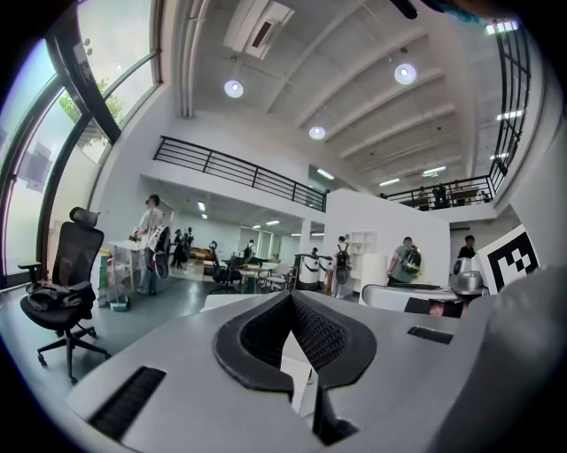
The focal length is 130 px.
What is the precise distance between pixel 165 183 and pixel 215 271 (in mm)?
3235

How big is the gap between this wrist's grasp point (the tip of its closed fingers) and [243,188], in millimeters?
3868

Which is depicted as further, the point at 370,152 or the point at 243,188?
the point at 370,152

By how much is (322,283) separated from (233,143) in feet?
16.988

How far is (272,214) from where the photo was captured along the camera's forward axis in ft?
15.228

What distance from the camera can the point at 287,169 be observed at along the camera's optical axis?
4.625m

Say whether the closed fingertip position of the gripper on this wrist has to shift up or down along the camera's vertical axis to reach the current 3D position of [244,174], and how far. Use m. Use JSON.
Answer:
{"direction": "up", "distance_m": 1.628}

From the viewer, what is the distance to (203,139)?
321.1 cm

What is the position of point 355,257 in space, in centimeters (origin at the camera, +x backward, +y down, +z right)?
(-361.6, 91.6, 204.3)

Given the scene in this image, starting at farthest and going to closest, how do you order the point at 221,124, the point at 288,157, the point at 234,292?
the point at 288,157 > the point at 221,124 > the point at 234,292

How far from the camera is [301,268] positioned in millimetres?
3703

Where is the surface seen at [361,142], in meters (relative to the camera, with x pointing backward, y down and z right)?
(-4.911, -3.698, 3.320)

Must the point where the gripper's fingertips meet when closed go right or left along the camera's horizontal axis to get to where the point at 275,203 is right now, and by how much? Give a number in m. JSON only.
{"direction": "left", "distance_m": 0.323}

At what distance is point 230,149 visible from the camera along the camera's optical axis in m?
3.627

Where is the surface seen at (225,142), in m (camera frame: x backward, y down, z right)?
(-3.549, -2.588, -1.880)

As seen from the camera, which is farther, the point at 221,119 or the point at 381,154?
the point at 381,154

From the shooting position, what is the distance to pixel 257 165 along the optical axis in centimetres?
398.7

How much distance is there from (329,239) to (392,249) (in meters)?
2.113

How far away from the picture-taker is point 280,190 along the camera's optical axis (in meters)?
4.404

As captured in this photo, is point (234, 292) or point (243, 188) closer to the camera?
point (234, 292)

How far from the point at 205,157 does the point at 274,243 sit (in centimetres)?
585.5

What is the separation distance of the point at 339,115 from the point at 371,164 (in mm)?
3204

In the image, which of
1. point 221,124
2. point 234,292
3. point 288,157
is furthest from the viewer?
point 288,157

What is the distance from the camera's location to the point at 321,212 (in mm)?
5066

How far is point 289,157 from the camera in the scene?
15.379ft

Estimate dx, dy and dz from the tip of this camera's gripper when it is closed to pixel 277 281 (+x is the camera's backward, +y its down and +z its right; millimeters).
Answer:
(-2718, 1189, -192)

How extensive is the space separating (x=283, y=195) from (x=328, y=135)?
3289 millimetres
